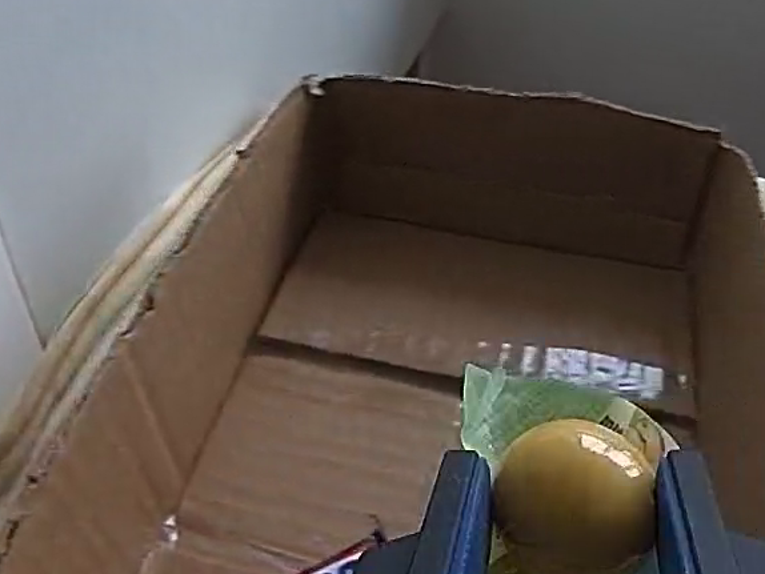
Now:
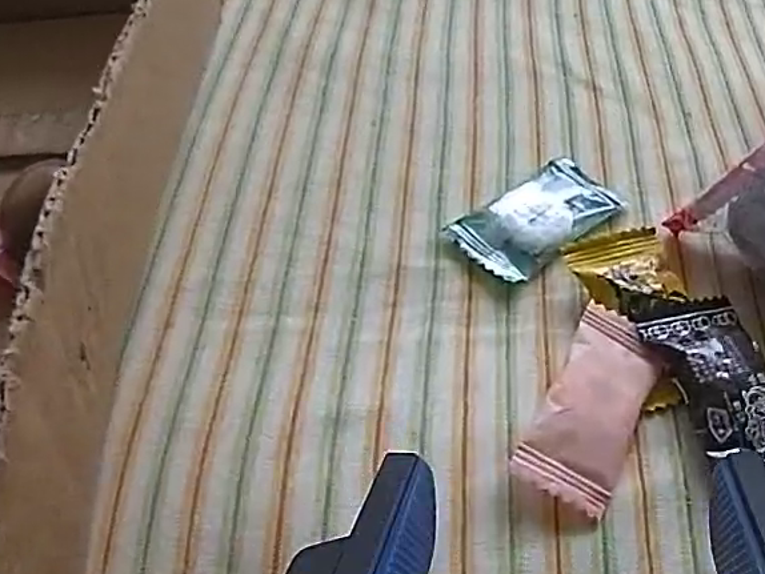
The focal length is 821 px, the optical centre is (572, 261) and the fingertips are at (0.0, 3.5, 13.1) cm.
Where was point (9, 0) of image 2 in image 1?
[484, 218]
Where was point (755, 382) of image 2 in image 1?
out of view
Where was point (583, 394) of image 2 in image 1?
out of view
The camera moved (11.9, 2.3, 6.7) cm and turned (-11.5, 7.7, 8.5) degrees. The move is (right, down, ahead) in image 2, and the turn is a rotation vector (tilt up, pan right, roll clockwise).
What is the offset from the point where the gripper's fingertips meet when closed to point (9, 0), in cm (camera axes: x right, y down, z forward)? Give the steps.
In image 1: (484, 218)
Lens distortion: too large to triangulate
Depth ≈ 23.1 cm
Right of the camera ≈ -20.0 cm
Down from the camera ≈ -9.3 cm
Offset = (right, down, depth) − fingertips = (-20.0, -9.3, 23.1) − (0.0, 3.5, 13.1) = (-20.0, -12.8, 10.0) cm
Would closing now pinch that exact spot? no
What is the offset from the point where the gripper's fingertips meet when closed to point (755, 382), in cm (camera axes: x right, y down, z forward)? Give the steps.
In image 1: out of view, so can't triangulate
Depth ≈ 17.8 cm
Right of the camera ≈ 4.1 cm
Down from the camera ≈ 2.7 cm
Offset = (right, down, depth) − fingertips = (4.1, 2.7, 17.8) − (0.0, 3.5, 13.1) = (4.1, -0.8, 4.7) cm
Would closing now pinch that exact spot? no
